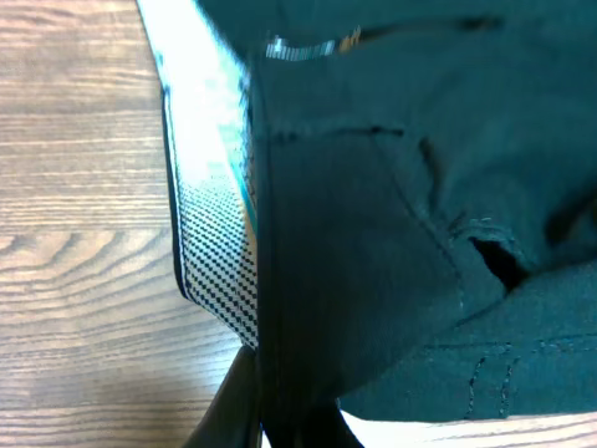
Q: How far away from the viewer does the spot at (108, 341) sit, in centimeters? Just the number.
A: 27.3
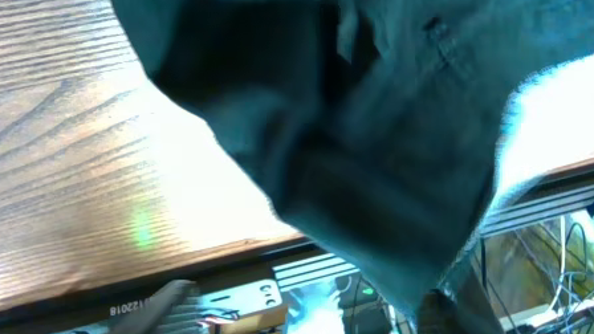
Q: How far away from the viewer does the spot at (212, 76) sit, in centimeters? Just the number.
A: 17.2
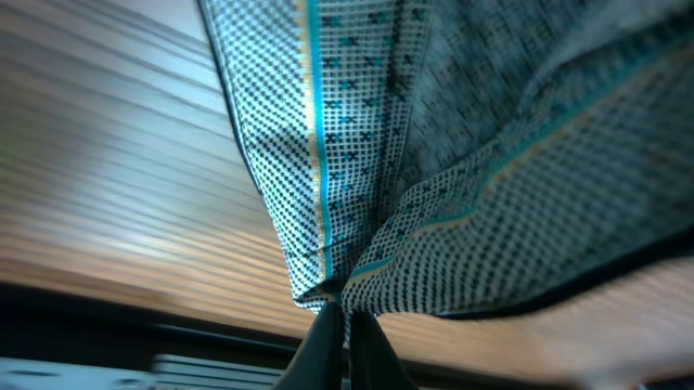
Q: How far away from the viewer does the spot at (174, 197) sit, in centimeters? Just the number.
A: 10.8
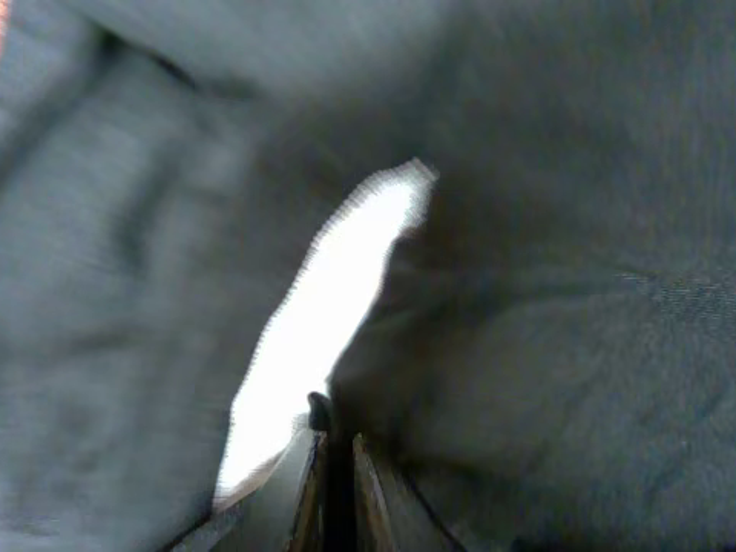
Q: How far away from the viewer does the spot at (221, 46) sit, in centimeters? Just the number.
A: 13.3
